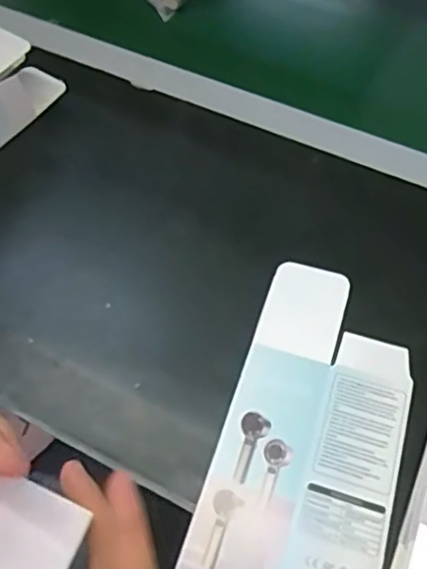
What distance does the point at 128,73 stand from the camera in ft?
1.90

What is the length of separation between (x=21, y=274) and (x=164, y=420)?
0.17 metres

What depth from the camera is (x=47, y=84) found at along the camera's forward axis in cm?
56.7

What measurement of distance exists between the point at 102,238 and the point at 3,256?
0.268 ft

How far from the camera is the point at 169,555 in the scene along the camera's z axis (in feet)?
1.25

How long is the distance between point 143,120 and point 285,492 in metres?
0.34

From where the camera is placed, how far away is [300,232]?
0.46 meters

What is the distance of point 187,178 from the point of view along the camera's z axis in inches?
19.82

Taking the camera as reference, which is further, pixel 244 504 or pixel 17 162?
pixel 17 162

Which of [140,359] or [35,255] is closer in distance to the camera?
[140,359]

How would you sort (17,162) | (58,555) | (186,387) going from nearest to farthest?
(58,555), (186,387), (17,162)

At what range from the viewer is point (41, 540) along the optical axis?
0.867ft

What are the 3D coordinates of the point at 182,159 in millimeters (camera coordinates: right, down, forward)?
(-27, -109, 516)

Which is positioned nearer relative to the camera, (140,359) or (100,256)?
(140,359)

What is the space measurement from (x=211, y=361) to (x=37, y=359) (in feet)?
0.41

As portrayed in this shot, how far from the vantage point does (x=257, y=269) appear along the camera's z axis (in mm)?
460

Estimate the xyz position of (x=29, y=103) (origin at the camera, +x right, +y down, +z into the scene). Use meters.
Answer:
(-0.167, -0.166, 0.548)

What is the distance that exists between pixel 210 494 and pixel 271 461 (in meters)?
0.04

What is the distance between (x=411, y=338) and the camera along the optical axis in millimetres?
423

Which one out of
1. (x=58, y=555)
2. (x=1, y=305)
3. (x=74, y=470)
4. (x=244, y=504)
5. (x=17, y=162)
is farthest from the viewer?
(x=17, y=162)

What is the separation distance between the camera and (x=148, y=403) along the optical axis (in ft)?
1.40

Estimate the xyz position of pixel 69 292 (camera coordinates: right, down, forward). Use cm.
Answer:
(-11.1, 0.4, 48.3)

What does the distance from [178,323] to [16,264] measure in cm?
14.9
